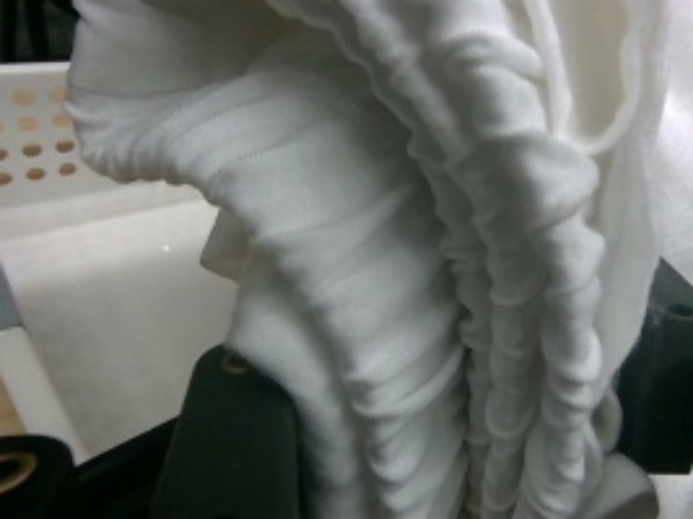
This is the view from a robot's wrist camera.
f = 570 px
Tell me the distance between the spot seen at (395, 221) and point (497, 27).

Approx. 2.6 centimetres.

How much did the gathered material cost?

The photo can't tell me that

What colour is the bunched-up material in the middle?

White

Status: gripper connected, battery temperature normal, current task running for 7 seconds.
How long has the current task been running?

The current task has been running for 7 seconds.

Distance between point (486, 53) and point (447, 509) please

Approx. 6.0 centimetres.

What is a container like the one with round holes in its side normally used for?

Holding or storing things

Estimate the real-world distance between point (133, 265) and point (632, 66).

Approx. 29.9 centimetres.

So how far away from us is point (133, 265) in this picture?

Approx. 32.2 centimetres.

